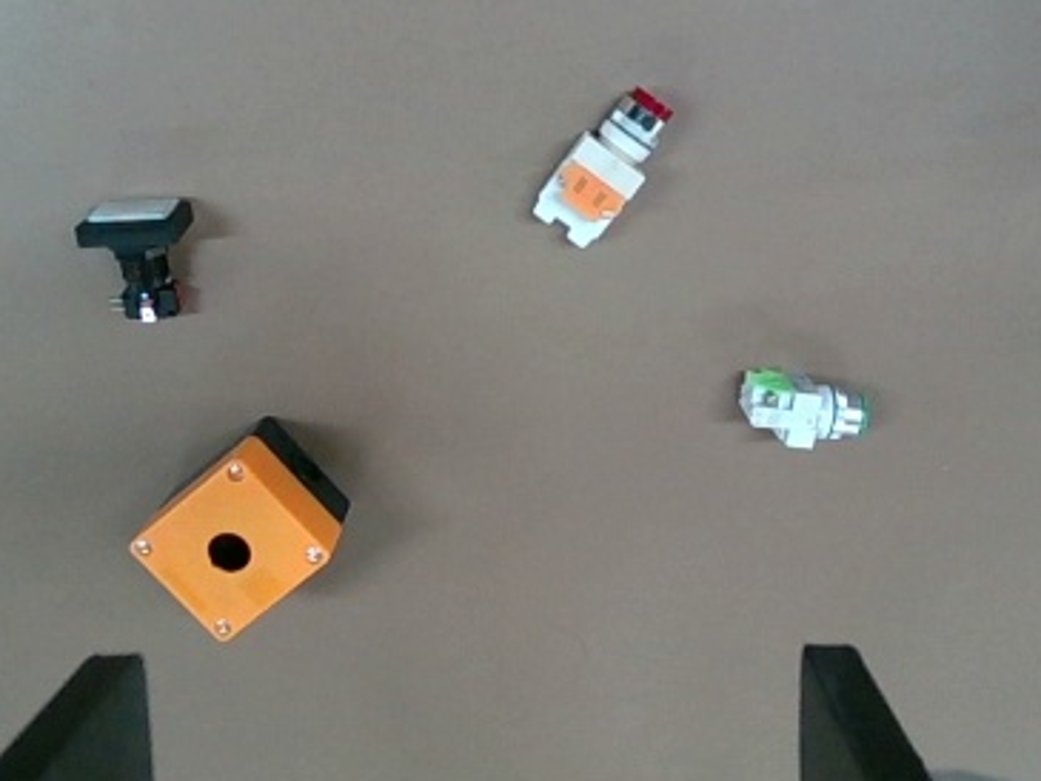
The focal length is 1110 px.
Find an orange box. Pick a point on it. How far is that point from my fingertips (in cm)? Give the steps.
Where the fingertips would meet: at (481, 675), depth ≈ 16.4 cm
Orange box: at (252, 528), depth ≈ 55.7 cm
Forward = object depth - fingertip depth = 55.7 - 16.4 = 39.3 cm
Right of the fingertips ≈ -14.0 cm
Down from the fingertips ≈ 7.5 cm
Total distance = sqrt(forward^2 + right^2 + down^2) = sqrt(39.3^2 + (-14.0)^2 + 7.5^2) = 42.4 cm
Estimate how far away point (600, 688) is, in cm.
65.0
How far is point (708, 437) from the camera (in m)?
0.614
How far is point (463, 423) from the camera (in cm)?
61.3
